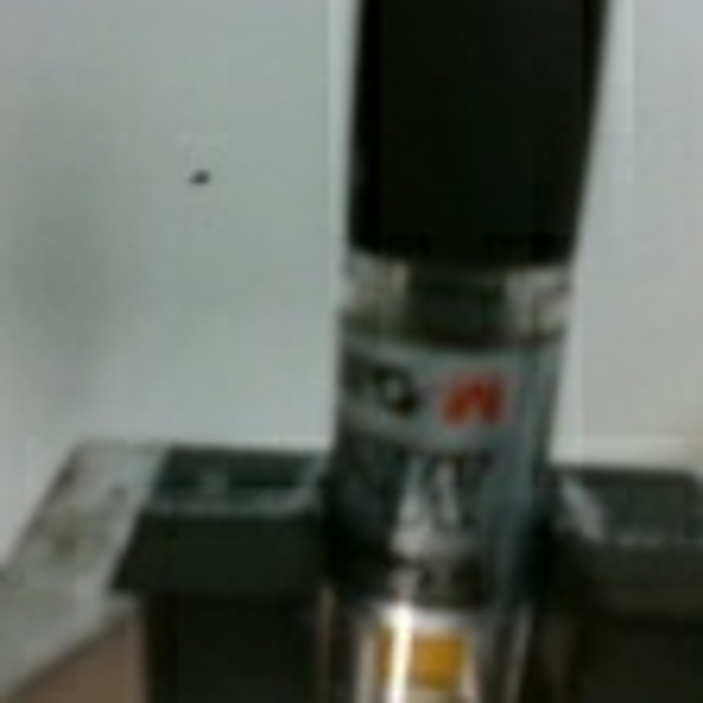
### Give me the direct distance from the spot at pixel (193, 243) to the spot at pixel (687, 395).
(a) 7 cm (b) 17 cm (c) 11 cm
c

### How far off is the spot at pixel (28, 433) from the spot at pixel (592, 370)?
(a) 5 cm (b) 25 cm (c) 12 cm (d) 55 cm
c

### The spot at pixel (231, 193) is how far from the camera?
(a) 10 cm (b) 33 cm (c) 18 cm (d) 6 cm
c

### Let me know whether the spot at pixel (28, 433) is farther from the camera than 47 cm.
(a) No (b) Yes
a

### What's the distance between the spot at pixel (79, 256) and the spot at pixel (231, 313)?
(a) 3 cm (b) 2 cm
a

